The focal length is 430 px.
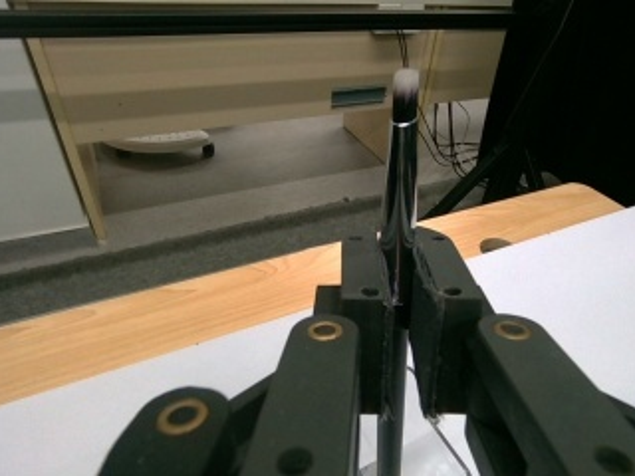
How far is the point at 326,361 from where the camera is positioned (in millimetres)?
64

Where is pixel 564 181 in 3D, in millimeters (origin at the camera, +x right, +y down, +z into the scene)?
(911, -209, 1515)

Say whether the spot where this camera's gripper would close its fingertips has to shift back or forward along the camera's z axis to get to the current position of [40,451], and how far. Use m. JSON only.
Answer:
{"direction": "forward", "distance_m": 0.166}

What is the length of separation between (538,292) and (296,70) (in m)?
1.134

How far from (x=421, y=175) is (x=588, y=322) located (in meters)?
1.523

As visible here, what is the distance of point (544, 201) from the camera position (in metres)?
0.579

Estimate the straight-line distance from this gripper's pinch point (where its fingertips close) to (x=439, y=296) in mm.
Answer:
35

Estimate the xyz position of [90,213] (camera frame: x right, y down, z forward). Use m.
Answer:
(-0.675, -0.074, 1.329)

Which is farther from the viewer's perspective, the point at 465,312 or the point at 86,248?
the point at 86,248

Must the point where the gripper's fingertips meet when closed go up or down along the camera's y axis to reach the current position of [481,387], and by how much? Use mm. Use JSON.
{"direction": "down", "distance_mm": 19}

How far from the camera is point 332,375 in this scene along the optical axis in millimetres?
61

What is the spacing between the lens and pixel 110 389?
1.020 ft

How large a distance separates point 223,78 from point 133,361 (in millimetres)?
1089

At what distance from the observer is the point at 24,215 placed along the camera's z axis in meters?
1.246

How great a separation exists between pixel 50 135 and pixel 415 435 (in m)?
1.217

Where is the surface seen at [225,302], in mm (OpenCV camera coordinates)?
(-84, 60, 406)

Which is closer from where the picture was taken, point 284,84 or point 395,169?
point 395,169

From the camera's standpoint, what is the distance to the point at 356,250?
9.7 cm

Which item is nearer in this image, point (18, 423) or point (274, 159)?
point (18, 423)

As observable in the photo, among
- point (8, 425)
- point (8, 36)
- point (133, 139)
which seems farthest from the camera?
point (133, 139)

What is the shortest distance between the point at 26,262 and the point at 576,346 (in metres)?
1.426

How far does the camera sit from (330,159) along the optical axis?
74.89 inches

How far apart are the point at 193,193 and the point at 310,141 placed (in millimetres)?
648

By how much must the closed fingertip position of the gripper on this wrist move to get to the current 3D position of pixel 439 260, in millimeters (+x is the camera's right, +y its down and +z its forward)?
(7, -2, -22)

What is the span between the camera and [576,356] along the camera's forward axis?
1.138 ft

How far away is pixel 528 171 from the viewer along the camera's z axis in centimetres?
148.8

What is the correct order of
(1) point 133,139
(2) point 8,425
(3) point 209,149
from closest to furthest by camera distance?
1. (2) point 8,425
2. (1) point 133,139
3. (3) point 209,149
